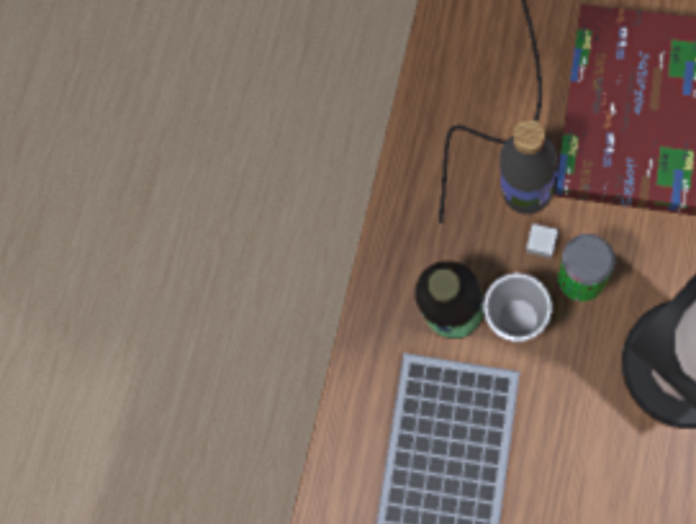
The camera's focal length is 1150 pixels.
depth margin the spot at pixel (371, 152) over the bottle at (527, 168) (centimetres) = 84
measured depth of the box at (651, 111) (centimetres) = 127
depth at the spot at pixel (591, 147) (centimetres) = 127
